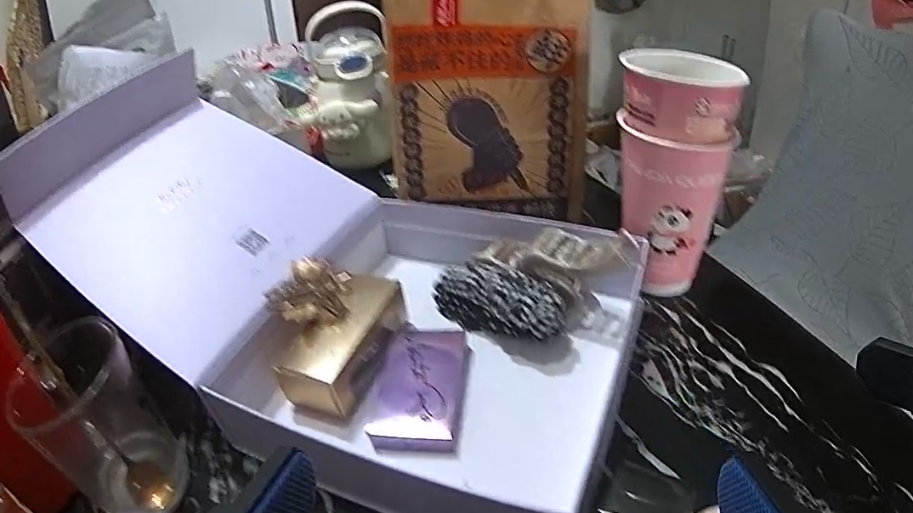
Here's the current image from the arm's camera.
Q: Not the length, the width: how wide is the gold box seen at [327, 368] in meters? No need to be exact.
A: 0.05
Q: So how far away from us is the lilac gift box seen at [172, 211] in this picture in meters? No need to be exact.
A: 0.32
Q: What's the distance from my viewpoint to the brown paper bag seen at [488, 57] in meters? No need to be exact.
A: 0.35
